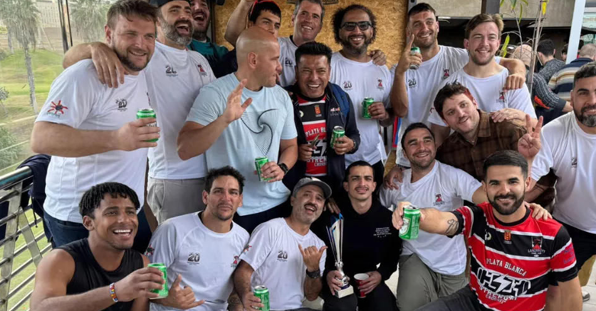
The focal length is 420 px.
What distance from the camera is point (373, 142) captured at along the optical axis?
3146mm

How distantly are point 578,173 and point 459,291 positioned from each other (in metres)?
1.03

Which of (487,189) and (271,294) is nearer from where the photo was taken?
(487,189)

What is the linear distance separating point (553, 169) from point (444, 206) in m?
0.72

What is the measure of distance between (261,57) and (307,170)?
865mm

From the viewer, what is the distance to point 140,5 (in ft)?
6.94

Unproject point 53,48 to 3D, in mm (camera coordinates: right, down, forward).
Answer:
(-3188, -1406, 5606)

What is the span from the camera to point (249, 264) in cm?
254

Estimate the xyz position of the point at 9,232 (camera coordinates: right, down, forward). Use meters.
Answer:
(-1.67, 0.45, 2.54)

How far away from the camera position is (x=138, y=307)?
7.21 ft

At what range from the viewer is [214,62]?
3.06 m

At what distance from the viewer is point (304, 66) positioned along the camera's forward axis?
2.83m

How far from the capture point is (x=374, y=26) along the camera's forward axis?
3.19 metres

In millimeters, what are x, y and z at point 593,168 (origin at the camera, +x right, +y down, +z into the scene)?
(1784, 75, 2445)

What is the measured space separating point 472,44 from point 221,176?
1963mm

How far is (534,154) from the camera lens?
97.2 inches

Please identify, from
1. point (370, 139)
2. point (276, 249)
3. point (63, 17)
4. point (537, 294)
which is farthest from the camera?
point (63, 17)

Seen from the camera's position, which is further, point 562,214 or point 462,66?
point 462,66

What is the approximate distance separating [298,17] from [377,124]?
1.02m

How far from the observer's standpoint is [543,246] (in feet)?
7.10

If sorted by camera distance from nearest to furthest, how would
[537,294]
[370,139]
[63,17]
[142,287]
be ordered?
[142,287] < [537,294] < [370,139] < [63,17]

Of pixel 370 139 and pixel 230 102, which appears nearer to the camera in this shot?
pixel 230 102

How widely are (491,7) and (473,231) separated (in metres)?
3.15
